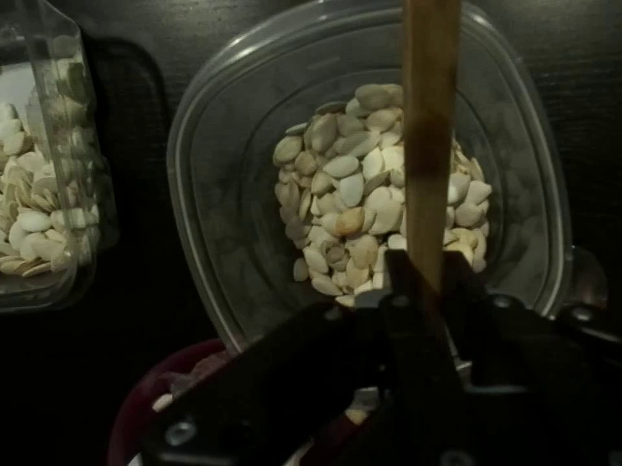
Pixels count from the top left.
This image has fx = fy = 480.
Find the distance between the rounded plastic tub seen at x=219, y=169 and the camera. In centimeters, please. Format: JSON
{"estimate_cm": 23.2}
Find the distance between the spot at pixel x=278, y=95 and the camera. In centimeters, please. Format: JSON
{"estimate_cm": 23.4}
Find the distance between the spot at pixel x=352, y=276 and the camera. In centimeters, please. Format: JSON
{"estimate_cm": 26.1}
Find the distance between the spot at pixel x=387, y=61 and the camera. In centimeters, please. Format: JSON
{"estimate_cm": 21.9}
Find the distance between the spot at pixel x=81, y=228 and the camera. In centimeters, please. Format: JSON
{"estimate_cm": 26.1}
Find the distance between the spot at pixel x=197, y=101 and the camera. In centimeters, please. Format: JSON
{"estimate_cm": 20.1}
